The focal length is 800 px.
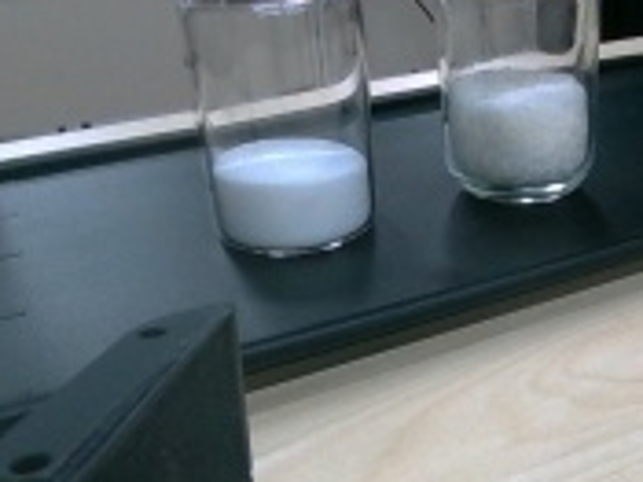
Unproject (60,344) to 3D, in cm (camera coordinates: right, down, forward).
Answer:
(-7.1, 2.9, 24.5)

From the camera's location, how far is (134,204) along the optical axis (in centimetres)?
33.8

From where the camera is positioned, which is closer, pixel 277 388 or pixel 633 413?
pixel 633 413

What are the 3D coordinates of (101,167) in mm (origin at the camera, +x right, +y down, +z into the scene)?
(-93, -31, 380)

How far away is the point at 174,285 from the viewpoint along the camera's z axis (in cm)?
27.1

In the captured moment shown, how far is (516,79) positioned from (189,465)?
215mm

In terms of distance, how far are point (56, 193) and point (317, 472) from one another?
8.07 inches

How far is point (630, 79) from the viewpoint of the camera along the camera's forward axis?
0.443 meters

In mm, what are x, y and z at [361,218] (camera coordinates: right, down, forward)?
(15, -8, 289)

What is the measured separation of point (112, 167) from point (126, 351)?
300mm

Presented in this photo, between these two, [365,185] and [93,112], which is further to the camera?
[93,112]

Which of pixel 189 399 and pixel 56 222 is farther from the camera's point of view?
pixel 56 222

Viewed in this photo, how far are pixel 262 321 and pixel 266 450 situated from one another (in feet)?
0.158

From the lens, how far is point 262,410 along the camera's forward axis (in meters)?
0.222

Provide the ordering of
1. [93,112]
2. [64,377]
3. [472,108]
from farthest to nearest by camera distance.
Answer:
[93,112]
[472,108]
[64,377]

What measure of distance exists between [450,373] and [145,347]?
147mm

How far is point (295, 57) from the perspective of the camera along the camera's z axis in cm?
25.3

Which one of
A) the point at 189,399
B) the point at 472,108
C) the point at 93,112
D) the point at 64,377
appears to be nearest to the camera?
the point at 189,399

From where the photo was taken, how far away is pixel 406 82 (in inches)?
20.26

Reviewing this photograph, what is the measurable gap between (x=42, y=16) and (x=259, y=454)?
4.945ft

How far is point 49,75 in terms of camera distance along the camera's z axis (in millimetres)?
1609

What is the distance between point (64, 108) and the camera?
1.639 m

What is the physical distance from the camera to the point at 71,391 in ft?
0.271
